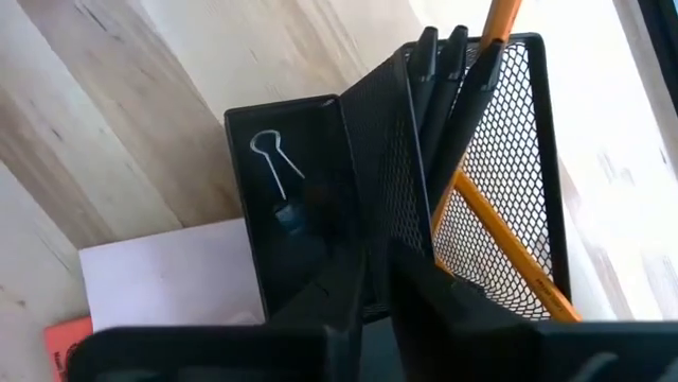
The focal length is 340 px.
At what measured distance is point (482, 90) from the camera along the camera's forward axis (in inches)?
4.04

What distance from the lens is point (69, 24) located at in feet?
0.48

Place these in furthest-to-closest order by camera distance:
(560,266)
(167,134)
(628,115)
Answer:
(628,115), (167,134), (560,266)

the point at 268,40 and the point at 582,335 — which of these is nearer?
the point at 582,335

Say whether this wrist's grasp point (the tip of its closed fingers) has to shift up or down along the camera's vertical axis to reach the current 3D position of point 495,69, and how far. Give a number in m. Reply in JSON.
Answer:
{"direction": "up", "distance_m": 0.055}

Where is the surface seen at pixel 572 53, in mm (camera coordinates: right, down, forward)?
(160, -97, 239)

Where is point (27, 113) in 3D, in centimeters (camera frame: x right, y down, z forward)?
(-13.6, -3.3, 14.4)

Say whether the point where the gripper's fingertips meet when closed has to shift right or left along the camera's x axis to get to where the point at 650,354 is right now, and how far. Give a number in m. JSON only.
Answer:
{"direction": "right", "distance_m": 0.022}

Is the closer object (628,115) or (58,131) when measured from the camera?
(58,131)

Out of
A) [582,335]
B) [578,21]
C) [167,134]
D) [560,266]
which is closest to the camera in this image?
[582,335]

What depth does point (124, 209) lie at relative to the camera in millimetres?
156

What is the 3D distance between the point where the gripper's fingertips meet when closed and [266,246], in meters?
0.08

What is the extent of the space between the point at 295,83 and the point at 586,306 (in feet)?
0.89

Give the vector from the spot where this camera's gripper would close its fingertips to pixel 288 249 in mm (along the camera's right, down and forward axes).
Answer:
(-40, 12, 70)

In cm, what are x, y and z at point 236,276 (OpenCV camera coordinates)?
(-5.4, 4.2, 17.0)

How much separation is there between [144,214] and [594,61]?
0.31 meters

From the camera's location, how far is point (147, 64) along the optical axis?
6.22 inches

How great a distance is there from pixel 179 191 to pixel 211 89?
5.2 centimetres

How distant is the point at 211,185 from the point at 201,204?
1.0 centimetres

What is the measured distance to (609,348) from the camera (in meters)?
0.04

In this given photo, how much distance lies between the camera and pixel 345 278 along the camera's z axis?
2.99 inches

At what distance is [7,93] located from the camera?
142 mm

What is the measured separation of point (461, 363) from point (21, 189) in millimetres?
181

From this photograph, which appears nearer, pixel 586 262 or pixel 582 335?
pixel 582 335

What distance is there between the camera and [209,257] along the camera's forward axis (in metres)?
0.17

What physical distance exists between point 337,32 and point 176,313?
0.17 meters

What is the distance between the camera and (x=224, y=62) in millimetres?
169
